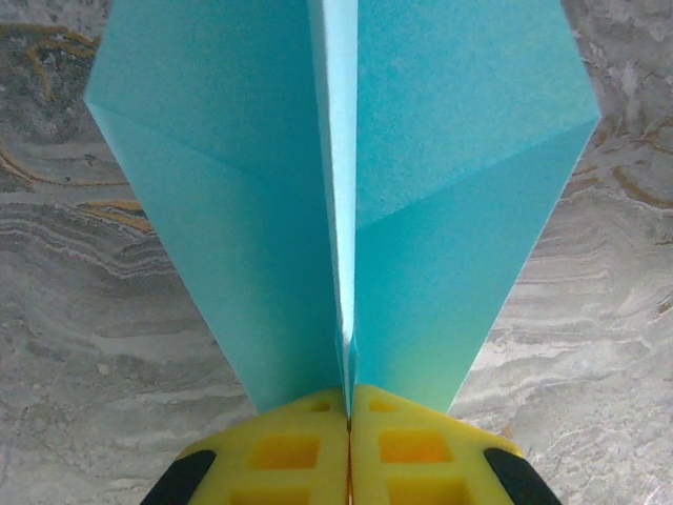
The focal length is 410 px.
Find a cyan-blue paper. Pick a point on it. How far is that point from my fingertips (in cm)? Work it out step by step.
Where the fingertips would meet: at (347, 408), depth ≈ 9.3 cm
Cyan-blue paper: at (347, 168), depth ≈ 5.9 cm
Ahead = object depth − fingertip depth = 5.9 − 9.3 = -3.4 cm
Right of the fingertips ≈ 0.0 cm
Down from the fingertips ≈ -4.7 cm
Total distance = √(ahead² + right² + down²) = √((-3.4)² + 0.0² + (-4.7)²) = 5.8 cm
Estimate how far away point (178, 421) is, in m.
0.105
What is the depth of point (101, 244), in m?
0.097
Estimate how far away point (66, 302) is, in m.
0.097
